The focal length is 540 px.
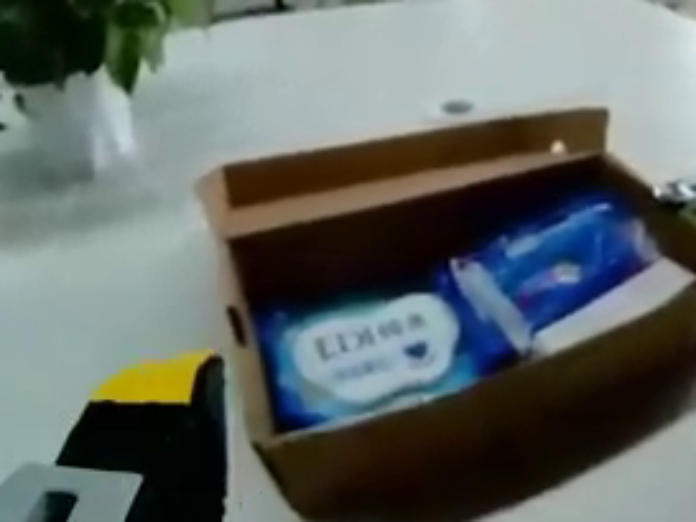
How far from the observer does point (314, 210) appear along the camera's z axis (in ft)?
1.54

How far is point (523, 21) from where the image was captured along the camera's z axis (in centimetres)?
93.6

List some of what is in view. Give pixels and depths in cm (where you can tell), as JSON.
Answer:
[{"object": "brown shoe box", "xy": [457, 393], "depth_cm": 24.3}, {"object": "potted plant", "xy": [49, 11]}]

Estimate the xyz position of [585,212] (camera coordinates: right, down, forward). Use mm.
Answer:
(161, -30, 345)

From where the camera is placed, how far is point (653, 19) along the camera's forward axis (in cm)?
92.0

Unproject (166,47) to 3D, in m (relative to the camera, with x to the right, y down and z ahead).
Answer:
(-0.380, -0.384, 0.973)

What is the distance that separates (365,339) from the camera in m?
0.35

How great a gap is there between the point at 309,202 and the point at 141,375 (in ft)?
1.25

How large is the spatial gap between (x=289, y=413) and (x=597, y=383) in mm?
172

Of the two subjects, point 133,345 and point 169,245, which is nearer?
point 133,345

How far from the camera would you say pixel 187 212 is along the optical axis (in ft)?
1.76

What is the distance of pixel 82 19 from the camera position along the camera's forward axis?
0.48 metres

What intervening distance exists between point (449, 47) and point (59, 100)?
0.62 meters

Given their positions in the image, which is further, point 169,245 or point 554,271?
point 169,245

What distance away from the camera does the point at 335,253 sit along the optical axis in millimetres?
370

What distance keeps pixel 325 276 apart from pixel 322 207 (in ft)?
0.35

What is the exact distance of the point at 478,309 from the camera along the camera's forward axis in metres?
0.33

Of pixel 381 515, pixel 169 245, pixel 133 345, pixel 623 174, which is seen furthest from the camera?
pixel 169 245
